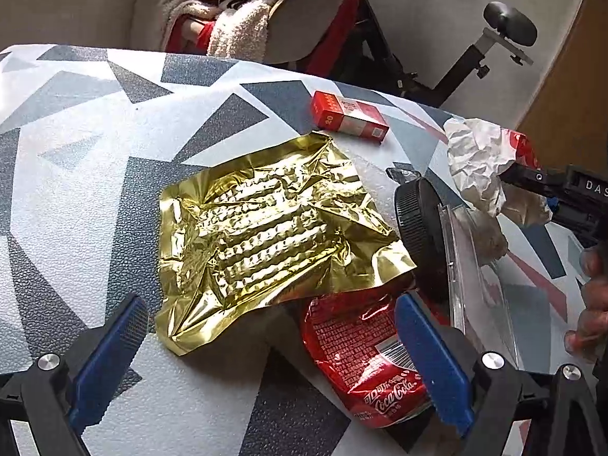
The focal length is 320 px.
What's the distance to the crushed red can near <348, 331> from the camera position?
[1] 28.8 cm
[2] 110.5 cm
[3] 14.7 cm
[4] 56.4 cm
[3]

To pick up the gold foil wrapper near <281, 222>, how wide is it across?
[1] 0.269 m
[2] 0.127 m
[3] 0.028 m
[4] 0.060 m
[2]

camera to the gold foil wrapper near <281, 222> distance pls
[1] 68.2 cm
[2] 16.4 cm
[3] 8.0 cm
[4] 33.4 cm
[2]

